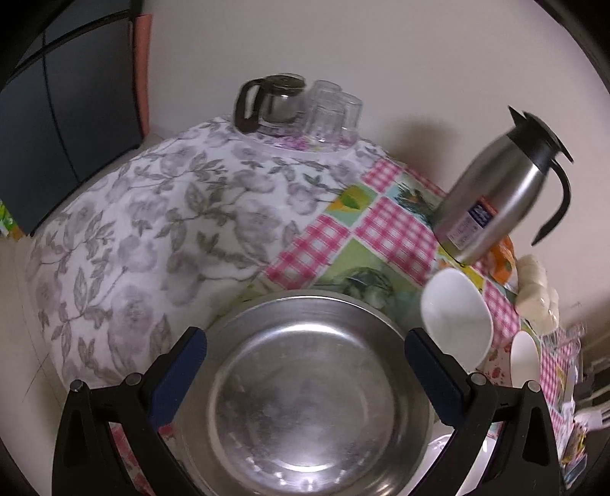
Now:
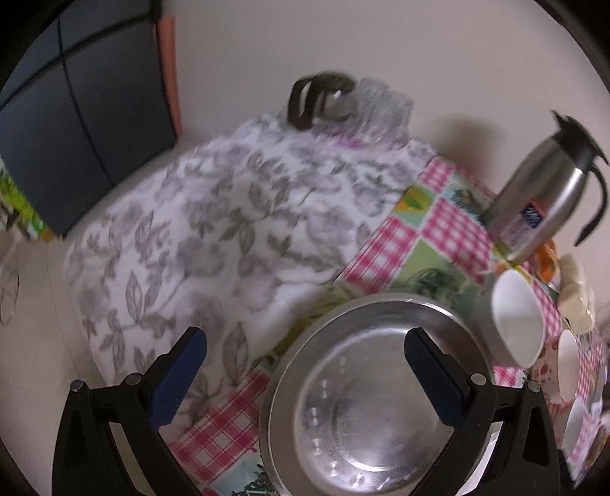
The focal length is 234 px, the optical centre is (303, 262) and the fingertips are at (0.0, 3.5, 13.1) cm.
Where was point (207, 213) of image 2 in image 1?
[147, 213]
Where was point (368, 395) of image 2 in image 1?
[285, 392]
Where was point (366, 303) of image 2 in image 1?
[277, 299]
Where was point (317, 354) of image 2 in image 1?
[228, 349]
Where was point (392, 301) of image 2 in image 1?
[306, 298]
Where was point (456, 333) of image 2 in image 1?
[381, 332]
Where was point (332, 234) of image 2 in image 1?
[258, 232]
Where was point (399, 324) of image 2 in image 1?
[317, 321]
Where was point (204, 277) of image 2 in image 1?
[138, 273]
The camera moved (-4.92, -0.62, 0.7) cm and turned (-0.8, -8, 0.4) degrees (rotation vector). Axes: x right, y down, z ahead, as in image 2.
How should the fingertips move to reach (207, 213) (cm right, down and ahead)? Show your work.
Same point in image 1: (147, 213)
Lens distortion: too large to triangulate
Depth ≈ 27.9 cm
Right of the camera ≈ -12.4 cm
Down from the camera ≈ -6.2 cm
From the fingertips = (right, down, depth) - fingertips = (-12.4, -6.2, 27.9) - (0.0, 3.5, 13.1) = (-12.4, -9.7, 14.8) cm
Between the fingers? no
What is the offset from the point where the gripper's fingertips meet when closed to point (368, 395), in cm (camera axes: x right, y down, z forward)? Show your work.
Same point in image 1: (285, 392)
Lens distortion: too large to triangulate
Depth ≈ 18.7 cm
Right of the camera ≈ 6.0 cm
Down from the camera ≈ 12.4 cm
From the fingertips = (right, down, depth) - fingertips = (6.0, 12.4, 18.7) - (0.0, 3.5, 13.1) = (6.0, 8.9, 5.6) cm
Between the fingers? no
